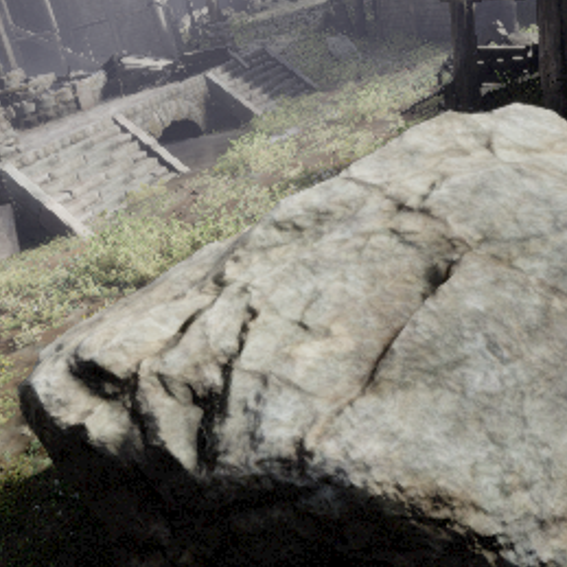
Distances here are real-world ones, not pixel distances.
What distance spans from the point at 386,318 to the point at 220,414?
1388mm

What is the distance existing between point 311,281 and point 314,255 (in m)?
0.31

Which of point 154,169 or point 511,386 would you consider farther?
point 154,169

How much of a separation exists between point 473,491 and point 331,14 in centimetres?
3400

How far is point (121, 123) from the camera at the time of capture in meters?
16.5

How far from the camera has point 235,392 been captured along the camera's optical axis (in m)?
4.42

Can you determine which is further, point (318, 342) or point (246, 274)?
point (246, 274)

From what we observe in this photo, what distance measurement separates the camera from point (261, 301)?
499 centimetres

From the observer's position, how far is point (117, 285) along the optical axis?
11.0 metres

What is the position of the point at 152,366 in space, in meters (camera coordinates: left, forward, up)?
(0.88, 4.64, -0.53)

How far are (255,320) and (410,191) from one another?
1908 millimetres

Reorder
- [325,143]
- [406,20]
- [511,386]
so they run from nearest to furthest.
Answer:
[511,386], [325,143], [406,20]

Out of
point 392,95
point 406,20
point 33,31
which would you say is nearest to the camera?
point 392,95

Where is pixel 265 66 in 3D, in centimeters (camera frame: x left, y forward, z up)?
(61, 2218, 708)

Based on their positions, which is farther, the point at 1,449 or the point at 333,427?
the point at 1,449

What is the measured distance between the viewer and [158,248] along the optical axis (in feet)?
42.0

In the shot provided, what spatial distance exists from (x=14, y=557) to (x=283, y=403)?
119 inches

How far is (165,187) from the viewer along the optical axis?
1549 cm

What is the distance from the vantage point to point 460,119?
6.82 meters

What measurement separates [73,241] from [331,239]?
29.4ft

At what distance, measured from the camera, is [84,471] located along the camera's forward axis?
4.68m

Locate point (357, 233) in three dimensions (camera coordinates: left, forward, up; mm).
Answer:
(-572, 5588, 420)

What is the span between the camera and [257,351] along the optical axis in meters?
4.66
